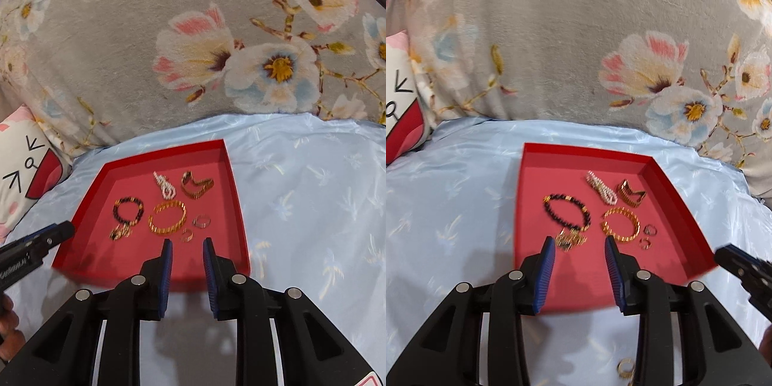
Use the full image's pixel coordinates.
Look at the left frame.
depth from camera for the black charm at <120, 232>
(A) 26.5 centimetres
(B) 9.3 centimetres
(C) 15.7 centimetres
A
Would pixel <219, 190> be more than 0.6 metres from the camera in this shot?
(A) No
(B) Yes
A
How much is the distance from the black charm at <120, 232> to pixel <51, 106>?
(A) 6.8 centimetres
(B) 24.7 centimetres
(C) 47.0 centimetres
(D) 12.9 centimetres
C
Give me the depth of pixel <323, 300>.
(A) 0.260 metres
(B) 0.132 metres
B
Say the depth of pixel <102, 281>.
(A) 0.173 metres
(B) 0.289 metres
A
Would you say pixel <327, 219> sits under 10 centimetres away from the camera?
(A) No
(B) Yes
A
